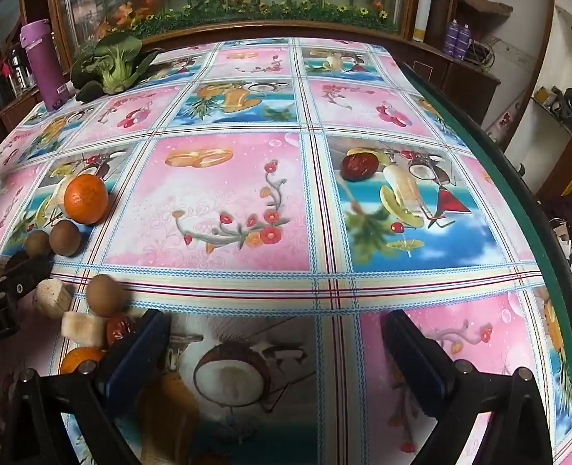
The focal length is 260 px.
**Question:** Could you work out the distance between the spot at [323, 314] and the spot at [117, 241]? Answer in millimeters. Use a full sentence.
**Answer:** Between the spot at [323, 314] and the spot at [117, 241], the distance is 125 mm.

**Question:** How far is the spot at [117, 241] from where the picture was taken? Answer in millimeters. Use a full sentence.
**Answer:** The depth of the spot at [117, 241] is 131 mm.

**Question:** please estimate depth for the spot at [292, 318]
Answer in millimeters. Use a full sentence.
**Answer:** The distance from the camera to the spot at [292, 318] is 111 mm.

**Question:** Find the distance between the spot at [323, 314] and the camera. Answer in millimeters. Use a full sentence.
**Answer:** The estimated depth of the spot at [323, 314] from the camera is 112 mm.

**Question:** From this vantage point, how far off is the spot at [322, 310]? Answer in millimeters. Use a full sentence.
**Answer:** The distance from the camera to the spot at [322, 310] is 114 mm.

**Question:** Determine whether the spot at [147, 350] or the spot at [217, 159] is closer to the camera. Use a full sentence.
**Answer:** Of the spot at [217, 159] and the spot at [147, 350], the one nearer the lens is the spot at [147, 350].

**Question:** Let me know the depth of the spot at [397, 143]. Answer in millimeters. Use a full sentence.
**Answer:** The camera sees the spot at [397, 143] at a depth of 203 mm.

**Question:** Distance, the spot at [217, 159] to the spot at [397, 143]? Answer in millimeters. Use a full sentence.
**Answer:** The distance from the spot at [217, 159] to the spot at [397, 143] is 154 mm.

